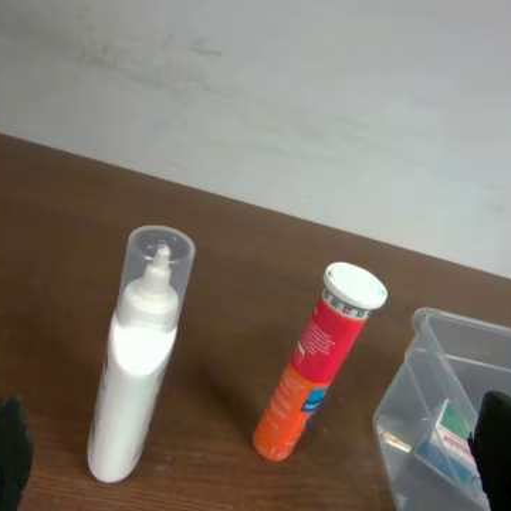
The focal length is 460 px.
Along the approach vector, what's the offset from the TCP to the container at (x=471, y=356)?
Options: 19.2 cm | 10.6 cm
19.2 cm
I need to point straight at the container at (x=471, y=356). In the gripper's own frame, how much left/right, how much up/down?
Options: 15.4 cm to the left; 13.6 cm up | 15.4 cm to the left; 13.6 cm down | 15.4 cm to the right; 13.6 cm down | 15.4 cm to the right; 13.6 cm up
15.4 cm to the right; 13.6 cm down
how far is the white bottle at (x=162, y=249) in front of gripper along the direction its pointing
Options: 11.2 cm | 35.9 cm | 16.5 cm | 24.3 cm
11.2 cm
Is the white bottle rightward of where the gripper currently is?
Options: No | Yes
No
